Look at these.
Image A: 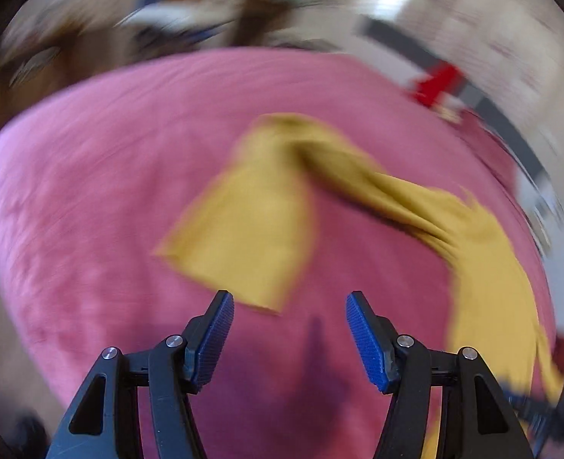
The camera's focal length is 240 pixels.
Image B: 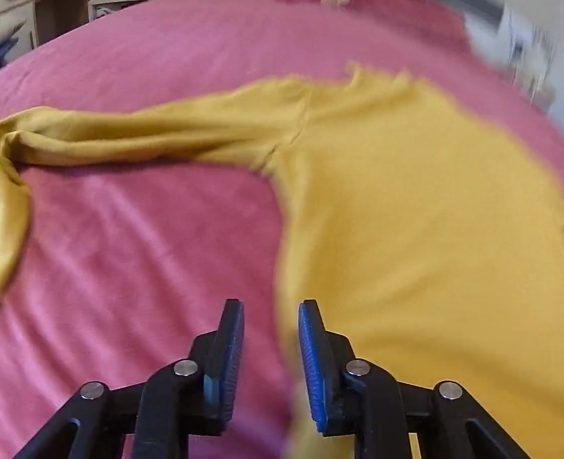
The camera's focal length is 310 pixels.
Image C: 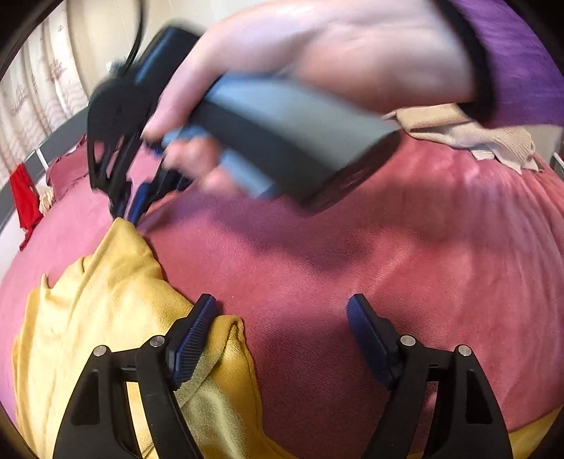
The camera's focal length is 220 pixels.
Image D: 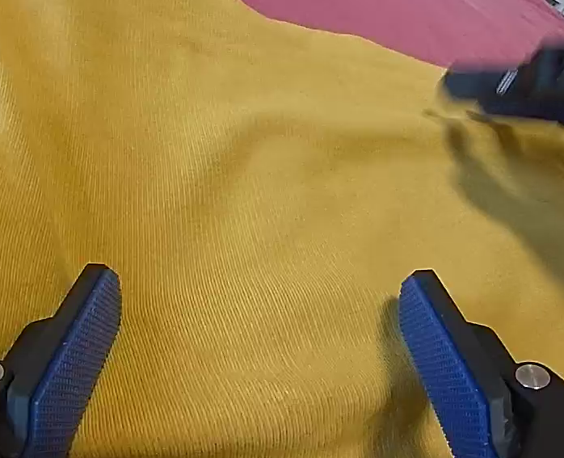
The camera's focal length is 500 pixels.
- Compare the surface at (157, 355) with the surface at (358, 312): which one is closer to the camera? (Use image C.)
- the surface at (157, 355)
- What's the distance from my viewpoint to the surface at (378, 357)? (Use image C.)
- 73 mm
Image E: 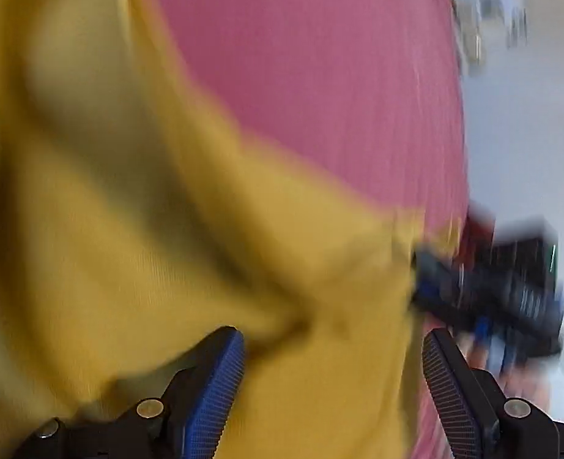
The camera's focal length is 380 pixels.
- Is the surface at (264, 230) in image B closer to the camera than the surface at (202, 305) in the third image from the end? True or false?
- false
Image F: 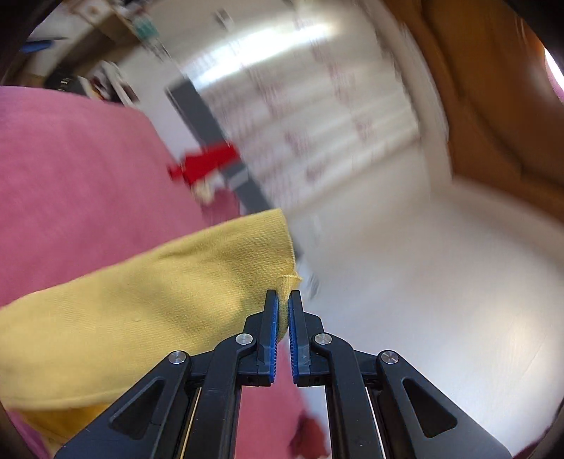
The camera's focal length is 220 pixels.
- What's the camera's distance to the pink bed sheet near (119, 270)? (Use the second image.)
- 175 mm
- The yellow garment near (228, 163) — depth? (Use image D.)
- 143 mm
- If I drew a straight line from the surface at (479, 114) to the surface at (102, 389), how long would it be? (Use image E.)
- 2111 mm
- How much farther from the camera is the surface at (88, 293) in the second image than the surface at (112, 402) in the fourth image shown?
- 63 mm
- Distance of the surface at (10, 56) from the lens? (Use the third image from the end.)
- 123 mm
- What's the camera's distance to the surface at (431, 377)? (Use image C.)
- 60 mm
